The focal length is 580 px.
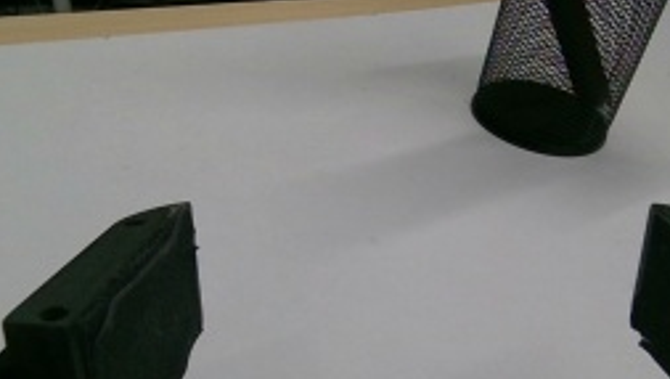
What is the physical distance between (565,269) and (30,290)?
0.207m

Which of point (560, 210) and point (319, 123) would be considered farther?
point (319, 123)

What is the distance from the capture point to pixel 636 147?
0.339 metres

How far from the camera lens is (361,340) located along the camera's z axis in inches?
7.79

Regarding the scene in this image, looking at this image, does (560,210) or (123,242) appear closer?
(123,242)

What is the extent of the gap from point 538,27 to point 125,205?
213 millimetres

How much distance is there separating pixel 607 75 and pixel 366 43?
7.02 inches

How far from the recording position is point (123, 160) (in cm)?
27.0

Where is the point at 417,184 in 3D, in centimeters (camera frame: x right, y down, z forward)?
(4.1, -0.2, 28.0)

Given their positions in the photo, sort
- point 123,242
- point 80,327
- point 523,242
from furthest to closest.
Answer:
point 523,242 → point 123,242 → point 80,327

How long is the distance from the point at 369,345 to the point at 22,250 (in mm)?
131

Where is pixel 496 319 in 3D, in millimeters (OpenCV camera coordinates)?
(62, 49, 212)

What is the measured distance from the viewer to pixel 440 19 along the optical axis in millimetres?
480

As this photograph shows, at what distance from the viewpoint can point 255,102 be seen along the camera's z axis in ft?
1.081

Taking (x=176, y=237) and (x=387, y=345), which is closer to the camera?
(x=176, y=237)

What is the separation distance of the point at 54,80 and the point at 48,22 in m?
0.133

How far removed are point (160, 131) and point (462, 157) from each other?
6.08 inches

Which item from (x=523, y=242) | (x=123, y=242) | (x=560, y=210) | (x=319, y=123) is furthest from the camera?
(x=319, y=123)

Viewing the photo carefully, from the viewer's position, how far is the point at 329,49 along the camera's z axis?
40.1cm

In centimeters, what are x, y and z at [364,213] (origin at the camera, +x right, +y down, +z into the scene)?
(1.4, 1.1, 25.7)

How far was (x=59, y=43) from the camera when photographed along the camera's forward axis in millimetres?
361

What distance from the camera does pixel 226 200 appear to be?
0.834 feet

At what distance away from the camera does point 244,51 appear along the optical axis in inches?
15.05
